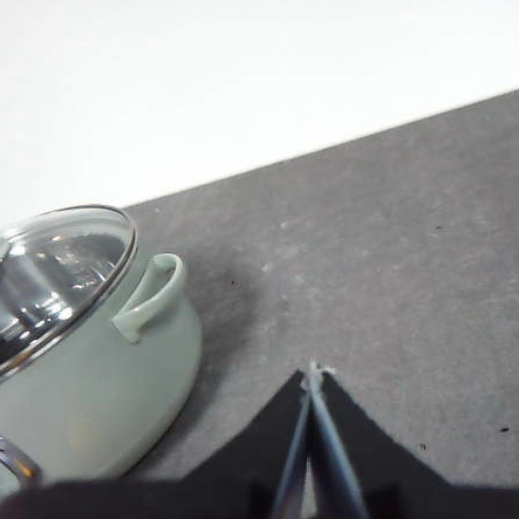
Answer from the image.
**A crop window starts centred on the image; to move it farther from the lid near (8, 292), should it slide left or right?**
right

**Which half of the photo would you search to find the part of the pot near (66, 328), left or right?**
left

